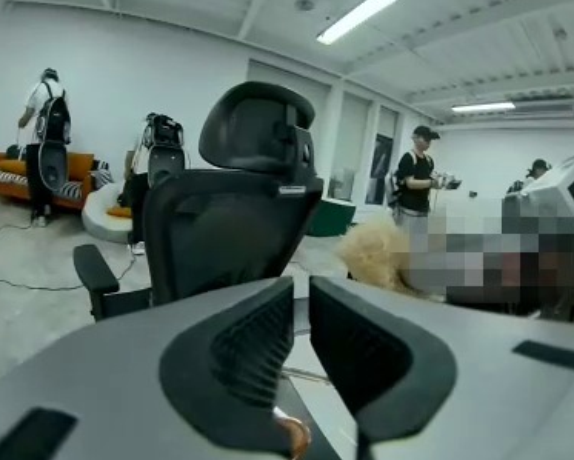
Input: Between the surface at x=146, y=63 and the surface at x=293, y=220, what's closest to the camera? Answer in JSON.
Output: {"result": "surface at x=293, y=220"}
Input: Seen from the camera, which is farther off, the surface at x=410, y=199 or the surface at x=331, y=85? Answer in JSON.
Output: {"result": "surface at x=331, y=85"}
Input: Report the point-to-point distance between the surface at x=113, y=17 and the surface at x=293, y=220. (Unit: meters) Answer in JSON.
Output: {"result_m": 3.82}
